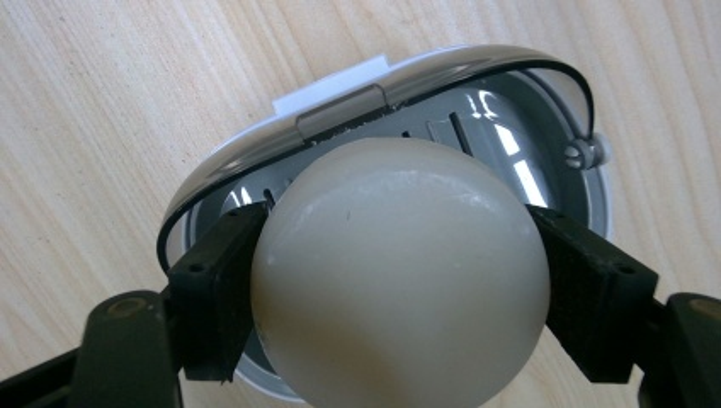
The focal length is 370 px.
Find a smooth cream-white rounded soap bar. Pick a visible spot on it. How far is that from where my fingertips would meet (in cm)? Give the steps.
Where the fingertips would meet: pixel (389, 225), depth ~ 11.2 cm
Smooth cream-white rounded soap bar: pixel (402, 291), depth ~ 7.3 cm
Ahead = object depth - fingertip depth = 7.3 - 11.2 = -3.9 cm
Right of the fingertips ~ 0.0 cm
Down from the fingertips ~ 1.1 cm
Distance = sqrt(ahead**2 + right**2 + down**2) = sqrt((-3.9)**2 + 0.0**2 + 1.1**2) = 4.1 cm
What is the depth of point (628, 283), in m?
0.066
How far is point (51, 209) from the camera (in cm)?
15.2
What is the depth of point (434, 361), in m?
0.076
